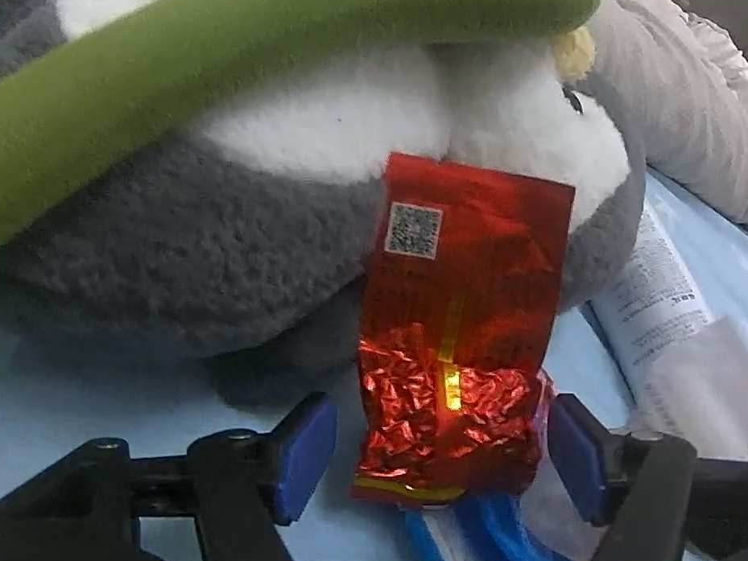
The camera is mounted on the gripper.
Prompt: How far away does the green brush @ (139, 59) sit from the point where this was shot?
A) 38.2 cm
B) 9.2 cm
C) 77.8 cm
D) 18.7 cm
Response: B

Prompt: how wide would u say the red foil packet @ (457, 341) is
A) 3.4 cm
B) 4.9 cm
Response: B

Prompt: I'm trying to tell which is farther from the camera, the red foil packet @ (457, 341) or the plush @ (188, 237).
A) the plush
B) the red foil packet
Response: B

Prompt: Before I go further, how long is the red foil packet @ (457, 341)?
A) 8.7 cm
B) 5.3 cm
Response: A

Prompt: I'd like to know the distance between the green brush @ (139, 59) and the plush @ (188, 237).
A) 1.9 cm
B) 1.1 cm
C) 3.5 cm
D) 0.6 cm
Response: C

